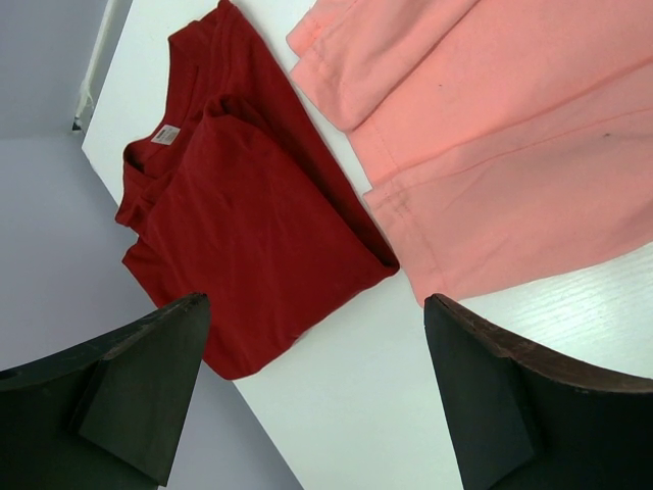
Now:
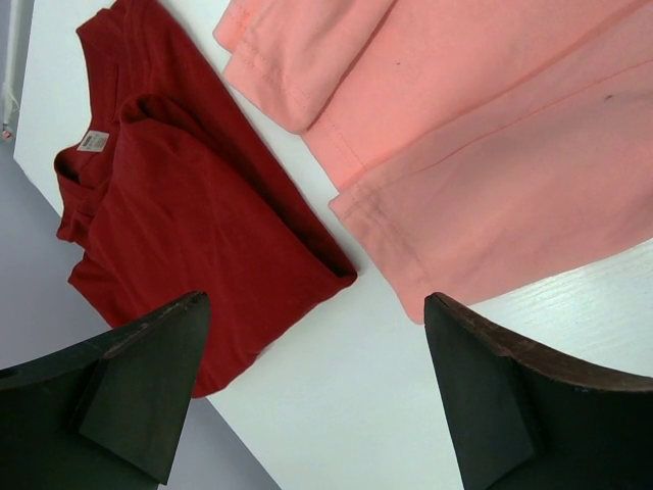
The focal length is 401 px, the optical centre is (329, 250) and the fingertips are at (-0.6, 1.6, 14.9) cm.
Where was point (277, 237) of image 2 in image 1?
[330, 226]
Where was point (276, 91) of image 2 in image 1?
[332, 94]
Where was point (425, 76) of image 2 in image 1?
[463, 97]
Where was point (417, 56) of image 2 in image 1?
[457, 81]
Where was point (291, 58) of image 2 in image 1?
[350, 68]
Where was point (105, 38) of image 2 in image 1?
[193, 45]
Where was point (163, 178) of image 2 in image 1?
[231, 169]
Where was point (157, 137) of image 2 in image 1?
[234, 131]
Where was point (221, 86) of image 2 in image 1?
[292, 90]
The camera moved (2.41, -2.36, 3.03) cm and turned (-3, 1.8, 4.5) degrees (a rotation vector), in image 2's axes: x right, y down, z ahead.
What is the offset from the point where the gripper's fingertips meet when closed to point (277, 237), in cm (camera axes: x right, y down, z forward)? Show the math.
In image 1: (330, 226)
Lens distortion: small
Corrected for the turn = (330, 226) rotated by (3, -1.8, -4.5) degrees = (315, 205)
Shift in x = 315 − 277 = 38 px
Pixels from centre = 315 − 329 = -14 px
Depth = (focal length × move right − pixels from centre × move ahead) ÷ shift = (401 × 2.41 − (-14) × 3.03) ÷ 38 = (966.41 − (-42.42)) ÷ 38 = 1008.83 ÷ 38 = 26.5 cm
Right of the camera = (x − centre x) × depth ÷ focal length = (277 − 329) × 26.5 ÷ 401 = -3.4 cm
Down from the camera = (y − centre y) × depth ÷ focal length = (237 − 250) × 26.5 ÷ 401 = -0.9 cm
From the fingertips = (right, down, depth) − fingertips = (-3.4, -0.9, 26.5) − (-0.6, 1.6, 14.9) = (-2.8, -2.5, 11.6) cm
Would closing now pinch that exact spot? no
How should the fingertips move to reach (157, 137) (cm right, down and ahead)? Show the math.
In image 1: (234, 131)
Lens distortion: small
Corrected for the turn = (234, 131) rotated by (3, -1.8, -4.5) degrees = (209, 115)
Shift in x = 209 − 157 = 52 px
Pixels from centre = 209 − 329 = -120 px
Depth = (focal length × move right − pixels from centre × move ahead) ÷ shift = (401 × 2.41 − (-120) × 3.03) ÷ 52 = (966.41 − (-363.6)) ÷ 52 = 1330.01 ÷ 52 = 25.6 cm
Right of the camera = (x − centre x) × depth ÷ focal length = (157 − 329) × 25.6 ÷ 401 = -11.0 cm
Down from the camera = (y − centre y) × depth ÷ focal length = (137 − 250) × 25.6 ÷ 401 = -7.2 cm
From the fingertips = (right, down, depth) − fingertips = (-11.0, -7.2, 25.6) − (-0.6, 1.6, 14.9) = (-10.4, -8.8, 10.7) cm
Would closing now pinch that exact spot? no
